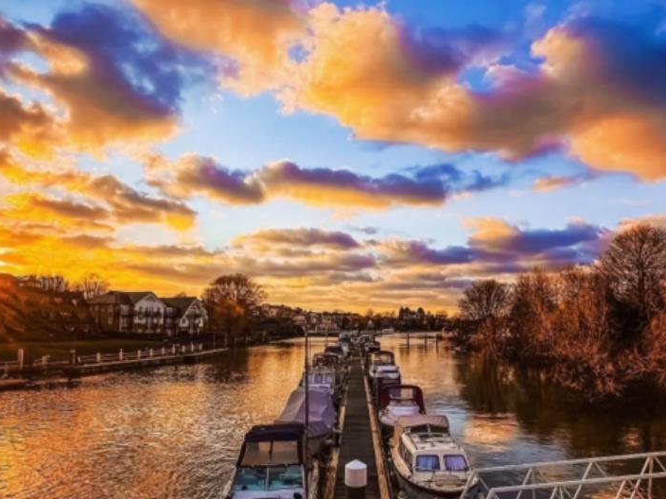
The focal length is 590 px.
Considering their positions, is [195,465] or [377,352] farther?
[377,352]

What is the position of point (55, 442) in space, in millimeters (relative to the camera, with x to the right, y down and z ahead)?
(-18236, 12711, 38959)

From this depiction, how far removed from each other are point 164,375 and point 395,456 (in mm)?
59058

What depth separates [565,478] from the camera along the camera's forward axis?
28001mm

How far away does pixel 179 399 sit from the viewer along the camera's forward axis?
2288 inches

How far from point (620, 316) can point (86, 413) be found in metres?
56.6

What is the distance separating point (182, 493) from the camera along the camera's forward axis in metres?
28.2

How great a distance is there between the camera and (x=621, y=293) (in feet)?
248

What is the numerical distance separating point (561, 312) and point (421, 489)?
55225 mm

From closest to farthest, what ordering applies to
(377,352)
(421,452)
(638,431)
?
(421,452) → (638,431) → (377,352)

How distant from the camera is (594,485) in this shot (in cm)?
2749

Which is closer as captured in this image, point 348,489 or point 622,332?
point 348,489

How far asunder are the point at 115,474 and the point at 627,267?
2745 inches

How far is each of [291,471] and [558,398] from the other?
135ft

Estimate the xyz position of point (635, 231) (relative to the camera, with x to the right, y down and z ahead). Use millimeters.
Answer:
(40459, -2469, 78484)

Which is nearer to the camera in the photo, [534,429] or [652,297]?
[534,429]

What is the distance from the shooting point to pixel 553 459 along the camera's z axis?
32.9 meters

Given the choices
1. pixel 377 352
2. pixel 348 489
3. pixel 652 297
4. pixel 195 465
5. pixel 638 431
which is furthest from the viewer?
pixel 377 352

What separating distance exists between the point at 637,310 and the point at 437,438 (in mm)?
52680

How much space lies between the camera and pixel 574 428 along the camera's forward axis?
4187cm

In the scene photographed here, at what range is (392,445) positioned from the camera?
30.1 m

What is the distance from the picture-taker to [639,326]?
6406 centimetres

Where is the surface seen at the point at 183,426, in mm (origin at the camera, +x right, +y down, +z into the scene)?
(-11228, 13289, 44318)
